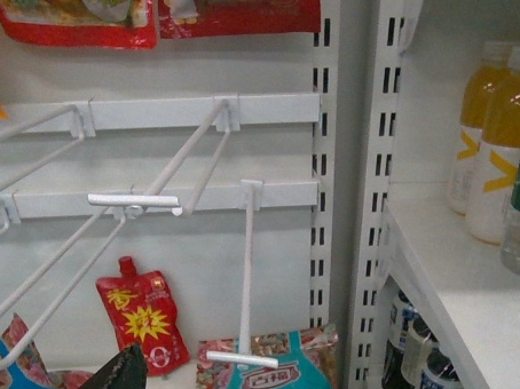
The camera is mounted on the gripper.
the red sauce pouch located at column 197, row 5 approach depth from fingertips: 15.7 inches.
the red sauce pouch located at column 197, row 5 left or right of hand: Left.
